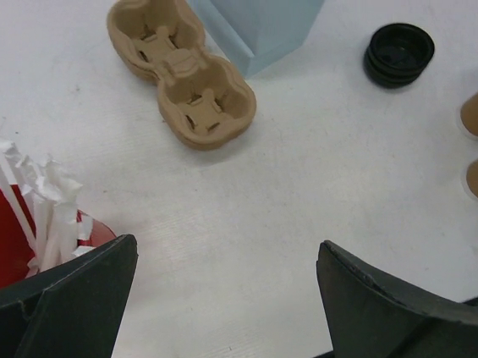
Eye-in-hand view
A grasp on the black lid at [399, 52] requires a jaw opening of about 8.4 cm.
